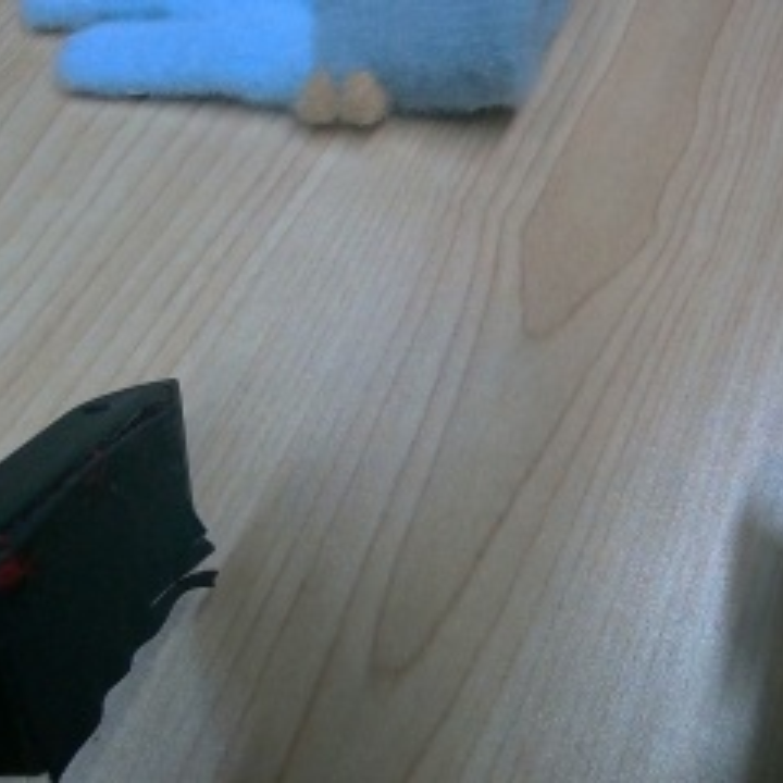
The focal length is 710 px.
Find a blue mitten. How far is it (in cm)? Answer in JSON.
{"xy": [350, 60], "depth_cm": 14.0}
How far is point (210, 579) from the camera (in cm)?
10.2
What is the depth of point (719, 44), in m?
0.157
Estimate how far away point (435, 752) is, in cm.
9.0
